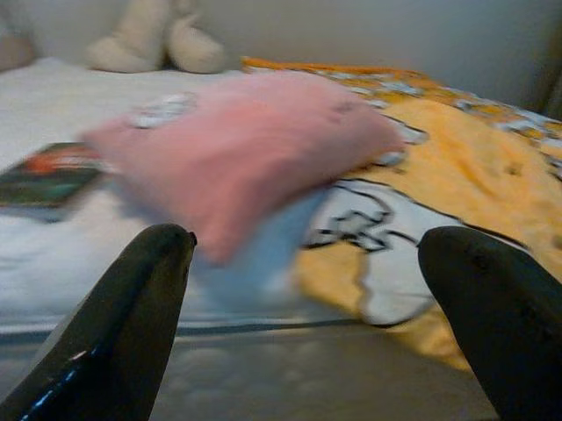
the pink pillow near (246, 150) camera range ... 13 in
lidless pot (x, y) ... not in this picture
